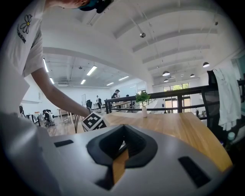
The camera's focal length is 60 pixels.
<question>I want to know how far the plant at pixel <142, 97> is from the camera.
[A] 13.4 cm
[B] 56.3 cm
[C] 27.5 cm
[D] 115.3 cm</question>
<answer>B</answer>
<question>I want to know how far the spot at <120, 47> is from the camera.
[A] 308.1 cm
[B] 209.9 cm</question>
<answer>B</answer>
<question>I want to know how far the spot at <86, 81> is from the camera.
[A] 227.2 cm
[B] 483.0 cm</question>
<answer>B</answer>
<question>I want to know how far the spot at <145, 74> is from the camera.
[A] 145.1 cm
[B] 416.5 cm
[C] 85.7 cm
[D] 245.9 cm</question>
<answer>B</answer>
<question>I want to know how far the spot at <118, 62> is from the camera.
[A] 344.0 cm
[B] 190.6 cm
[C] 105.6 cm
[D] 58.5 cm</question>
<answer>B</answer>
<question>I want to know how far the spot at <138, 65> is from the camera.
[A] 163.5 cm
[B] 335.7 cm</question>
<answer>B</answer>
